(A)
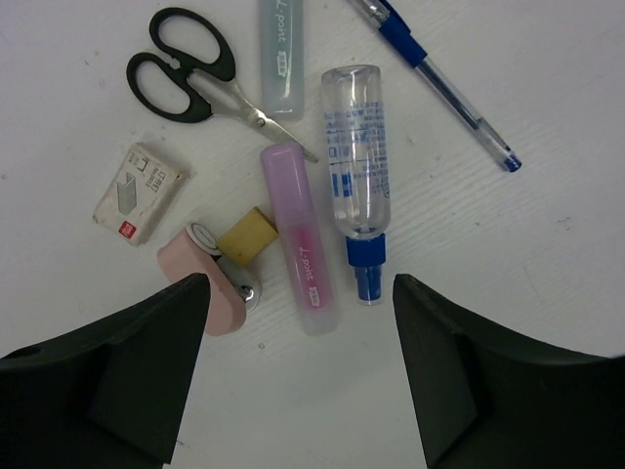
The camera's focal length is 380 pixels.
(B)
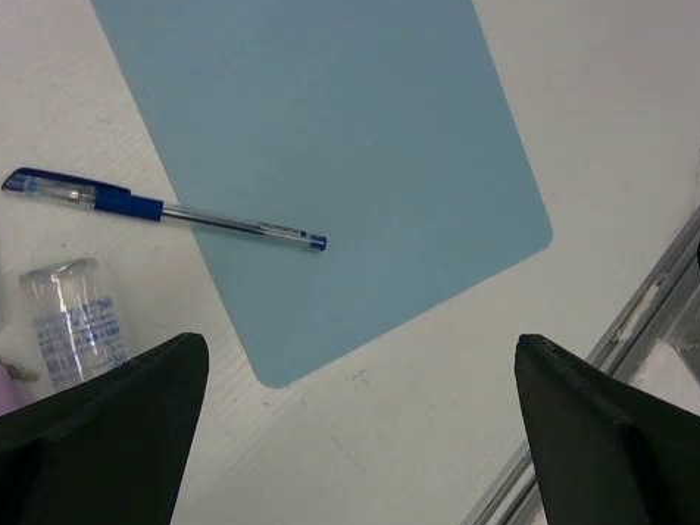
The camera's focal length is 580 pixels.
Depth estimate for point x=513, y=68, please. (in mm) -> Roughly 375 mm from the viewpoint.
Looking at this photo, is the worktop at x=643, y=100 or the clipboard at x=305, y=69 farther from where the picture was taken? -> The worktop, it's more distant.
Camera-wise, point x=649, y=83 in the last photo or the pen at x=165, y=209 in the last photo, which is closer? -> The closer one is the pen at x=165, y=209 in the last photo.
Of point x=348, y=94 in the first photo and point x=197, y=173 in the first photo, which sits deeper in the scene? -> The more distant is point x=197, y=173 in the first photo.
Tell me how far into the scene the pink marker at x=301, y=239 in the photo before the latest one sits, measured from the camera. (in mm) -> I'd say 220 mm.
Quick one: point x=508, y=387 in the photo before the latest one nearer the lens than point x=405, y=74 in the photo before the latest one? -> Yes
